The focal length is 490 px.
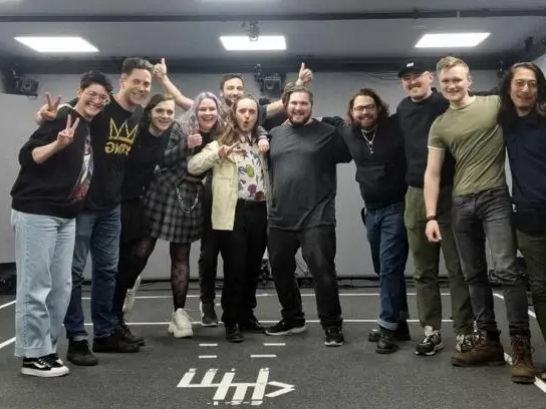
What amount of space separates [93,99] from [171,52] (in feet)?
9.67

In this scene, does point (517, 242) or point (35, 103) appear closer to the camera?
point (517, 242)

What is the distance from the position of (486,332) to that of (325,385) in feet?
2.76

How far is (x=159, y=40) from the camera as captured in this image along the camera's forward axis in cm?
480

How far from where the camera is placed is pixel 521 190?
6.86ft

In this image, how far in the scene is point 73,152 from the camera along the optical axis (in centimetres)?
240

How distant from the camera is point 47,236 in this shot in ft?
7.78

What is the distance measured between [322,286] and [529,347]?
1.12 m

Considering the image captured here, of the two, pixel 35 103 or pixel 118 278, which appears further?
pixel 35 103

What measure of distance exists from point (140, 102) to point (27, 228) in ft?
2.78

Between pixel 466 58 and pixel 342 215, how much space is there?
7.17ft

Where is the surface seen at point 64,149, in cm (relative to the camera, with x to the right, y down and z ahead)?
(-94, -25, 238)

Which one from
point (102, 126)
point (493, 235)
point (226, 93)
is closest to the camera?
point (493, 235)

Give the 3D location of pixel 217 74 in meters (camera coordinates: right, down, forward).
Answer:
(-0.61, -1.46, 5.62)

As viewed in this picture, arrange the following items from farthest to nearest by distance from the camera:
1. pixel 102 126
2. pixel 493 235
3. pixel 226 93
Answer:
pixel 226 93
pixel 102 126
pixel 493 235

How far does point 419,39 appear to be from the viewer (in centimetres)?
461

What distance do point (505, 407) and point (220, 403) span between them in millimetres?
1138

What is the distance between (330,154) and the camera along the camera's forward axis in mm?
2828

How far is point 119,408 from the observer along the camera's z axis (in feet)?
6.70

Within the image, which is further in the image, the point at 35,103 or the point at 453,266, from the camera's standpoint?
the point at 35,103

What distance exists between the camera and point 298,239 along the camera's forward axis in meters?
2.87

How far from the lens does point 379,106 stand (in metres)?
2.66

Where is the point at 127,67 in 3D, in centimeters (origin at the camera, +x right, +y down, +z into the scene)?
(-73, -70, 262)
